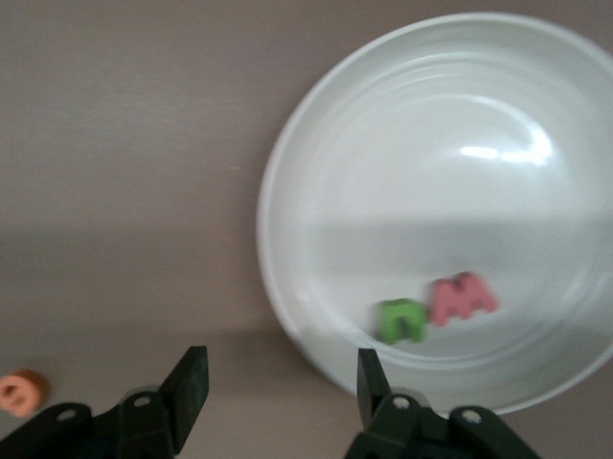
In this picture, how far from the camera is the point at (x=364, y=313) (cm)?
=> 20.5 centimeters.
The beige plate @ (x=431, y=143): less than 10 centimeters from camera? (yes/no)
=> No.
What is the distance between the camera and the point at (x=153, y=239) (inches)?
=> 8.3 inches.
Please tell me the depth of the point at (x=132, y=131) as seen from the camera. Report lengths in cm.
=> 20.3 centimeters.
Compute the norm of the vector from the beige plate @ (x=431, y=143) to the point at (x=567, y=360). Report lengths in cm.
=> 13.5 centimeters.
